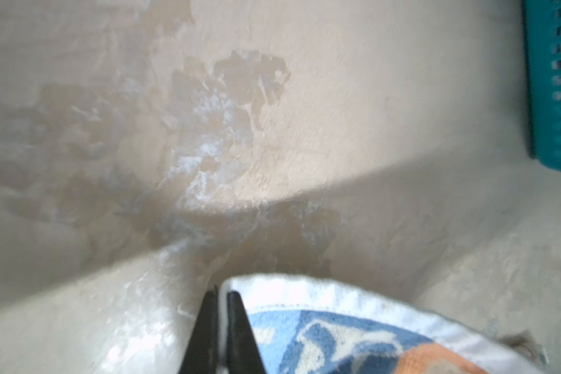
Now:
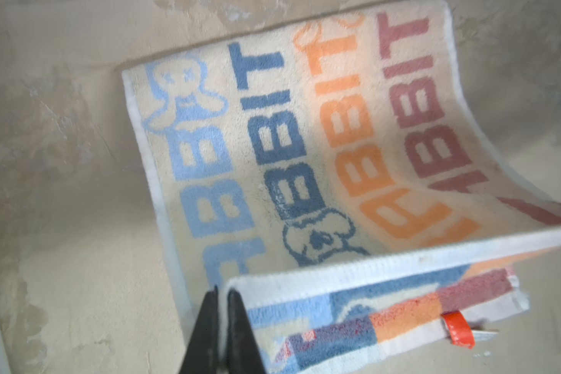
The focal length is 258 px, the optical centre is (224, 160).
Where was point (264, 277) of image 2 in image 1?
moved
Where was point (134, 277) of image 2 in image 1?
out of view
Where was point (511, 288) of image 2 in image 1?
out of view
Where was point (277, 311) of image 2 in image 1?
moved
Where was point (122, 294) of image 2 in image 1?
out of view
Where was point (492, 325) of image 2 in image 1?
out of view
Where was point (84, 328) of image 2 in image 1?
out of view
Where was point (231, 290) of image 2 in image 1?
on the gripper
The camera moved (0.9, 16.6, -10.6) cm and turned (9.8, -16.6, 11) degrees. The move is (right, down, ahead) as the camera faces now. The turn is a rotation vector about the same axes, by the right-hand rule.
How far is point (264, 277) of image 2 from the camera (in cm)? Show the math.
In image 1: it moved, so can't triangulate
Depth ≈ 9.4 cm
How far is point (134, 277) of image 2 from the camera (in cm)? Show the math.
In image 1: out of view, so can't triangulate
Depth ≈ 18.9 cm
